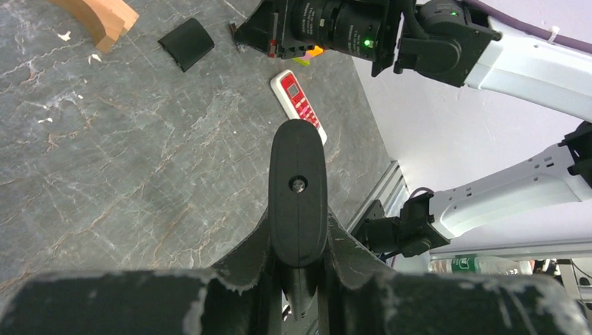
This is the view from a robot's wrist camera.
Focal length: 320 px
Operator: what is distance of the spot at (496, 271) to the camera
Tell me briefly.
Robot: Somewhere near 29.0 inches.
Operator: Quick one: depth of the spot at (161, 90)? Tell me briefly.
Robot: About 12.8 inches from the camera.
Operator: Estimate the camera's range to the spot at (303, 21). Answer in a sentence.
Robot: It's about 13.3 inches away.
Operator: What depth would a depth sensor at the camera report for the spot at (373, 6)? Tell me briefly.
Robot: About 12.0 inches from the camera.
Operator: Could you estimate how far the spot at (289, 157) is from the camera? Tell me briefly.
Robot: About 3.2 inches from the camera.
